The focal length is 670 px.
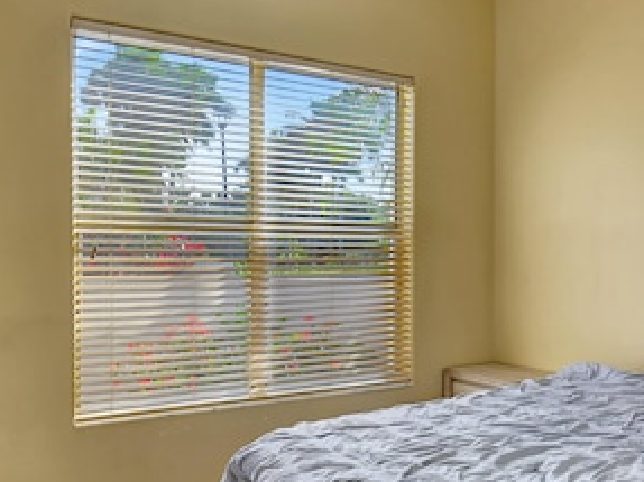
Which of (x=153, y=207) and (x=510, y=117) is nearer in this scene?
(x=153, y=207)

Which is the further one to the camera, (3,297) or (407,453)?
(3,297)

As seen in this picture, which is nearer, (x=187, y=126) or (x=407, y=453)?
(x=407, y=453)

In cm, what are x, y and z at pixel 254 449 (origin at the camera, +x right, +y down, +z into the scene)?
(-24, 76, 236)

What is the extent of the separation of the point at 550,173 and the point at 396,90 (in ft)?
3.41

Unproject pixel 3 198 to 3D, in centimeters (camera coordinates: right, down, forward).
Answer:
(-133, -16, 298)

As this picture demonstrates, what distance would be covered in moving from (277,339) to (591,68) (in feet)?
7.53

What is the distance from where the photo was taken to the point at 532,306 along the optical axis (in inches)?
157

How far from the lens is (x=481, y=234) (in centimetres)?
425

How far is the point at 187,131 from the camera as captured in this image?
3.40m

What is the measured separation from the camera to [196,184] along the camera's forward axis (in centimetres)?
340

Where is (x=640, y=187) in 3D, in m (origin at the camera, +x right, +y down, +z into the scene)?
(1.67, -0.28, 3.44)

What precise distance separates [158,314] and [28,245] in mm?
636

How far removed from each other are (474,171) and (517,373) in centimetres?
130

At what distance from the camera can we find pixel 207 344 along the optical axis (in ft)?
11.1

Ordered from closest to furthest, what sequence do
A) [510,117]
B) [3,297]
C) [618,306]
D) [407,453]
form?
[407,453] → [3,297] → [618,306] → [510,117]

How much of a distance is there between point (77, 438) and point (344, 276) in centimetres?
160

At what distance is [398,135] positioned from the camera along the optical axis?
13.3 feet

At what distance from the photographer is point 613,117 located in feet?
11.8

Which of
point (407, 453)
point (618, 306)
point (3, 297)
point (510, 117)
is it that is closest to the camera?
point (407, 453)

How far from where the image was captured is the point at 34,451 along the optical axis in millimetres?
2980

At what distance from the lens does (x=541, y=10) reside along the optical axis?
408 cm

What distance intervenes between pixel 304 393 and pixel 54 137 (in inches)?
68.7
